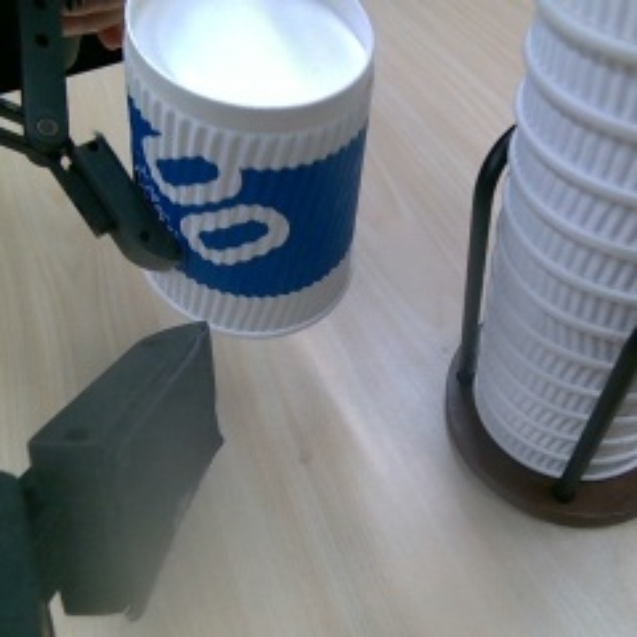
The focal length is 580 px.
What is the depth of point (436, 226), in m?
0.34
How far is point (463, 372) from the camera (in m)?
0.25
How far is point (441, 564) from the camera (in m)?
0.22
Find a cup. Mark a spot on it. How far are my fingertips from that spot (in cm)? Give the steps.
Where the fingertips would meet: at (426, 361), depth: about 11.2 cm
Cup: at (248, 70), depth: about 13.2 cm
Ahead = object depth - fingertip depth = 13.2 - 11.2 = 2.0 cm
Right of the fingertips: about -3.9 cm
Down from the fingertips: about -6.6 cm
Straight-line distance = sqrt(ahead^2 + right^2 + down^2) = sqrt(2.0^2 + (-3.9)^2 + (-6.6)^2) = 7.9 cm
